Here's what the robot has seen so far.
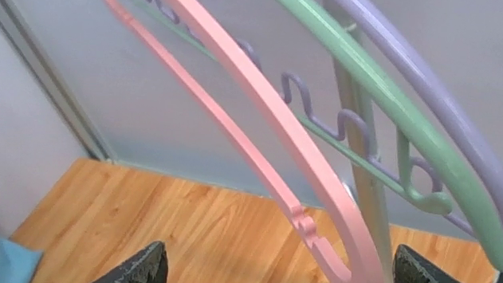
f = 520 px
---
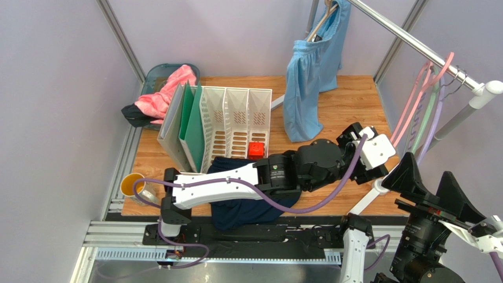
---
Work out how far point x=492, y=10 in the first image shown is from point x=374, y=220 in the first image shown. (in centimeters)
Around 20.4 cm.
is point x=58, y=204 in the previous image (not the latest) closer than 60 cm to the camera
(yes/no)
No.
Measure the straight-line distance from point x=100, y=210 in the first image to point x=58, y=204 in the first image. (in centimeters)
Around 8.6 cm.
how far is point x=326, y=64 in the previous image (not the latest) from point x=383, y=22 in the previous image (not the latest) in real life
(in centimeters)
Around 38.1 cm.
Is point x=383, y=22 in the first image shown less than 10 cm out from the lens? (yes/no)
No.
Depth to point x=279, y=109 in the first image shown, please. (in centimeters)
Around 20.2 cm.
